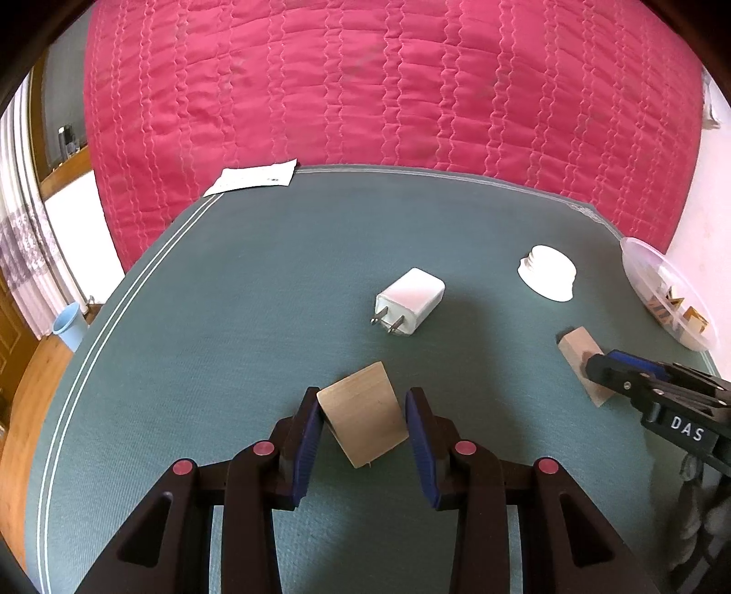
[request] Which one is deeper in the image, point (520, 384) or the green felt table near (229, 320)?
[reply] the green felt table near (229, 320)
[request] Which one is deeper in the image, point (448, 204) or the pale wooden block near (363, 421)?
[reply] point (448, 204)
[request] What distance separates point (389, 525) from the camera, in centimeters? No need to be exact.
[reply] about 10 cm
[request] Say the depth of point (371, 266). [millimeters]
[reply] about 236 mm
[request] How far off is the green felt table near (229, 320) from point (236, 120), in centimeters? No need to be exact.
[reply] about 43 cm
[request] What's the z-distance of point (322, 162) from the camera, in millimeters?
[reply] about 447 mm
